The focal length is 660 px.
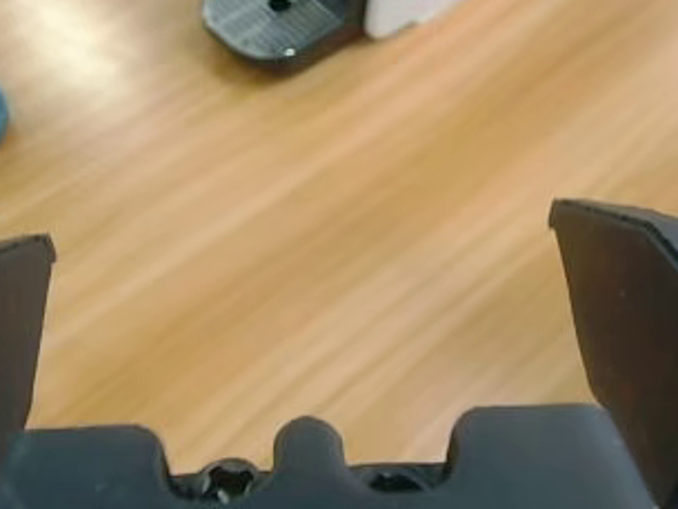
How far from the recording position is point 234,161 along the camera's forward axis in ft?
1.379

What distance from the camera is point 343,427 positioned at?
335 mm

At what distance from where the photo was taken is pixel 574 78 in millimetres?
487

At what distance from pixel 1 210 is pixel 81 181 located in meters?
0.049

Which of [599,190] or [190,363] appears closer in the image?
[190,363]

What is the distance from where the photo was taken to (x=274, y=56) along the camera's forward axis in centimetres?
43.7

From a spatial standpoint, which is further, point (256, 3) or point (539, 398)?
point (256, 3)

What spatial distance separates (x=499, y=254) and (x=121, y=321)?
223mm

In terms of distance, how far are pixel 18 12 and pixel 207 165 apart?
0.644ft

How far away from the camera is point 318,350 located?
1.170 ft

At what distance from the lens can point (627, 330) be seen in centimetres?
10.0

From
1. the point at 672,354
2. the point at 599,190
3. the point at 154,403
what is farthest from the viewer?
the point at 599,190

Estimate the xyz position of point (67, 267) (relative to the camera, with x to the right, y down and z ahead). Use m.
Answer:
(-0.155, 0.008, 0.369)

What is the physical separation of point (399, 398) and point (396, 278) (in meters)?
0.073

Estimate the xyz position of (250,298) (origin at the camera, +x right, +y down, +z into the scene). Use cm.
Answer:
(-5.0, 2.5, 36.9)

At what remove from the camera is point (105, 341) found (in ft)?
1.142

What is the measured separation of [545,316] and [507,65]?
0.202 m

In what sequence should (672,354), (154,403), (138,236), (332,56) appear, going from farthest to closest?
(332,56), (138,236), (154,403), (672,354)

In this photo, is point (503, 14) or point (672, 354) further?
point (503, 14)

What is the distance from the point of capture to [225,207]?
40.0cm

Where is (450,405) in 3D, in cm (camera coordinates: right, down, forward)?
(5.8, 8.0, 34.8)

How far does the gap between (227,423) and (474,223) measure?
19.3 centimetres

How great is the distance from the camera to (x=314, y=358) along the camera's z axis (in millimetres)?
354
